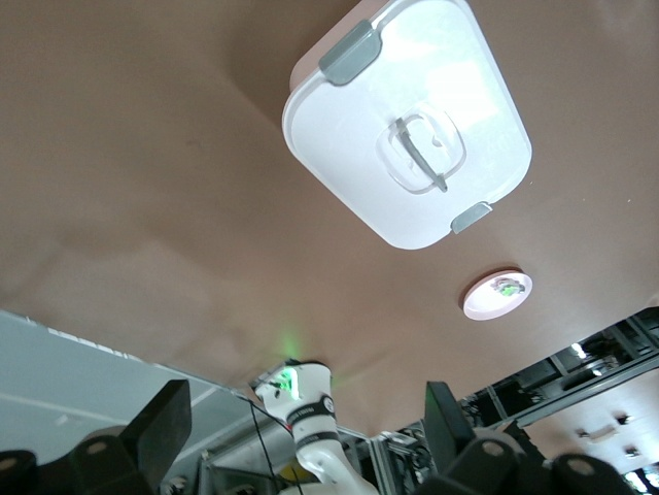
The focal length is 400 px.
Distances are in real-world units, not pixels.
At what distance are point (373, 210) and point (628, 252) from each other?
0.873m

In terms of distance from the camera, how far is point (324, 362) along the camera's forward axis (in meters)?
1.107

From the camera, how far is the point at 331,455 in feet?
3.104

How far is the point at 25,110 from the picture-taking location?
51.1 centimetres

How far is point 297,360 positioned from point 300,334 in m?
0.122

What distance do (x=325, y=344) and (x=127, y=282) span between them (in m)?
0.508

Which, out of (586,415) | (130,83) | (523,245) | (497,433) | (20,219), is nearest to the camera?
(497,433)

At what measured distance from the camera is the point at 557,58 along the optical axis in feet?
2.017

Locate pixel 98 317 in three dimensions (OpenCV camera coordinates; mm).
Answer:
(-473, 131, 799)

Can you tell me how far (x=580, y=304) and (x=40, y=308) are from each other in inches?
53.88

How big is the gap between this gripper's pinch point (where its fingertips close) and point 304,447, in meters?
0.899

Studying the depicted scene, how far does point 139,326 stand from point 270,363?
350mm

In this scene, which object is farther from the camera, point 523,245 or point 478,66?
point 523,245

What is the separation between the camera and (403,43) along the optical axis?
1.325 ft

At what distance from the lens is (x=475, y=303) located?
1.035 meters

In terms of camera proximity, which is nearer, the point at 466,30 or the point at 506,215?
the point at 466,30

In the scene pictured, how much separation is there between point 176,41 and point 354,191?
0.290 m

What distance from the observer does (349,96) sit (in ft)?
1.411

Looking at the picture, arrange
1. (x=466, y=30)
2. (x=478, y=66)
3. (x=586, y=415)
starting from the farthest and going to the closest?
1. (x=586, y=415)
2. (x=478, y=66)
3. (x=466, y=30)

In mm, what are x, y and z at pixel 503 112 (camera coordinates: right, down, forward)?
(208, -170, 486)

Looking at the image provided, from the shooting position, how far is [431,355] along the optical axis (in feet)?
3.968

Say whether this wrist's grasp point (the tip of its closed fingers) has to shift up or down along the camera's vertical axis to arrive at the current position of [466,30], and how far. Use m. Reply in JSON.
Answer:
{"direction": "up", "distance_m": 0.290}

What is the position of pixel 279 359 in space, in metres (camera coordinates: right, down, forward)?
(-0.140, 0.281, 1.046)

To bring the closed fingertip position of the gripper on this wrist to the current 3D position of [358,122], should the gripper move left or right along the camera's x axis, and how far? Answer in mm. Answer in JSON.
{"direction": "right", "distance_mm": 40}

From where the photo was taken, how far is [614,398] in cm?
189.1

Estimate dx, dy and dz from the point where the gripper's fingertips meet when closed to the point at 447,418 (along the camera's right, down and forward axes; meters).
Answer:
(0.046, -0.011, -0.042)

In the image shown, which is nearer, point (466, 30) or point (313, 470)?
point (466, 30)
